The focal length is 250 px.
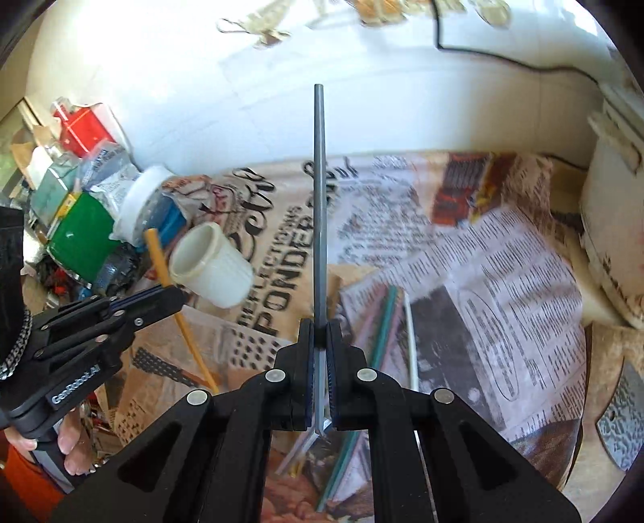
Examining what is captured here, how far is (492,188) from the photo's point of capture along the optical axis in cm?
28.9

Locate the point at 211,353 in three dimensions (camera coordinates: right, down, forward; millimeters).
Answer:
(-143, 121, 308)

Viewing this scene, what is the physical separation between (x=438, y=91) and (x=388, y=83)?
0.066m

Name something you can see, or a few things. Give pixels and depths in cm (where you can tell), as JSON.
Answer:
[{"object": "orange utensil", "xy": [159, 257], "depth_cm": 14.4}, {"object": "newspaper", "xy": [502, 281], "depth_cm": 21.8}, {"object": "cup", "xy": [213, 267], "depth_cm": 28.1}, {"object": "grey utensil", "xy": [319, 193]}, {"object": "green container", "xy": [81, 235]}, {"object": "red box", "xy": [81, 124]}]

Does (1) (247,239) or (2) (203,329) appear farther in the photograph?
(1) (247,239)

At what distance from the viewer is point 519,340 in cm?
18.0

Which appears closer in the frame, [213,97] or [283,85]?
[283,85]

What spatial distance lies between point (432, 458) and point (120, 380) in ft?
1.780

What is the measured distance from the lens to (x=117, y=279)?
425mm

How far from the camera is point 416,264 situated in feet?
0.901

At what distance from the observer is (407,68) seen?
0.218 m

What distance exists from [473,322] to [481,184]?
8.63 inches

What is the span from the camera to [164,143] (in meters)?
0.437

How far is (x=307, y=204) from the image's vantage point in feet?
1.324

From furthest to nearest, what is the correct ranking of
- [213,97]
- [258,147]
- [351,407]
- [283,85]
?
[258,147]
[213,97]
[283,85]
[351,407]

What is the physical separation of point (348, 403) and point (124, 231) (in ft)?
1.726

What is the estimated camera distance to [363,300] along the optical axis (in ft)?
0.903

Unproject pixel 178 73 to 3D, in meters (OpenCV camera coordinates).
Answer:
(-0.233, -0.329, 0.278)
